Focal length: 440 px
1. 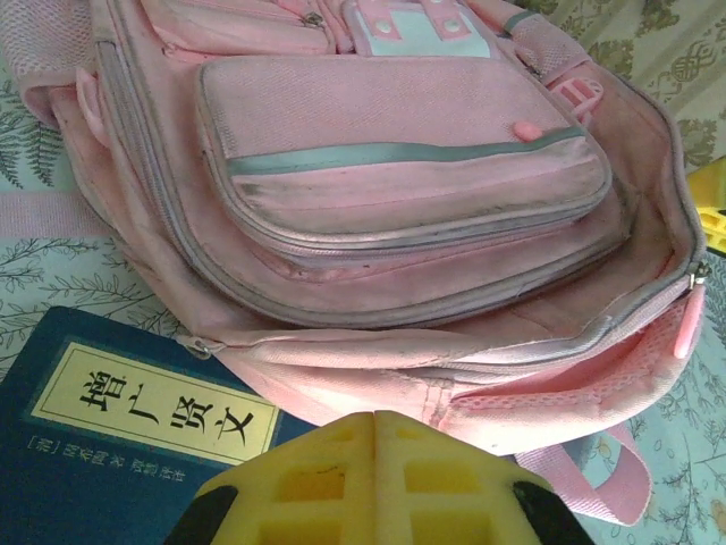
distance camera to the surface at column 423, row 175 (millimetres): 210
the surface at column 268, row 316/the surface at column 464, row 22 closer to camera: surface at column 268, row 316
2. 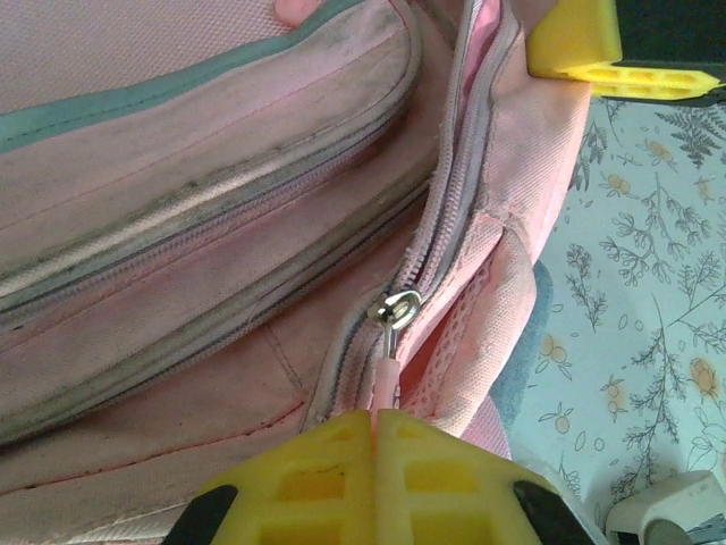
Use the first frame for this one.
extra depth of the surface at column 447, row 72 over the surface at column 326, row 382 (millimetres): 118
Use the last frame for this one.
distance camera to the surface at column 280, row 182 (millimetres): 145
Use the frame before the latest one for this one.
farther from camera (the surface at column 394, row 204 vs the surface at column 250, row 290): surface at column 394, row 204
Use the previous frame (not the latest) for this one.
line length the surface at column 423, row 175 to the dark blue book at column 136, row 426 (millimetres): 167
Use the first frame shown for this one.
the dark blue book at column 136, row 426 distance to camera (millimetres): 182
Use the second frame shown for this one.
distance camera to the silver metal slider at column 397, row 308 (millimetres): 110
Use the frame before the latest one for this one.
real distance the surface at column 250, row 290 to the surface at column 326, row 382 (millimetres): 45
